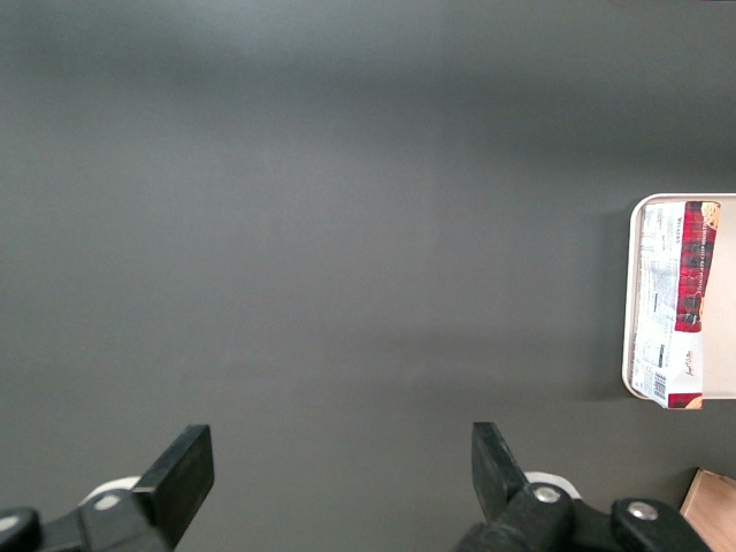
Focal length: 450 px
The surface at (577,420) sits 58.6cm from the camera.
In this image, the depth of the surface at (306,22) is roughly 51.8cm.
The estimated depth of the surface at (645,122) from the camera is 54.0cm.
The depth of the surface at (17,230) is 55.1cm.
From the surface at (407,444) to the surface at (557,236) it is 33.2cm.
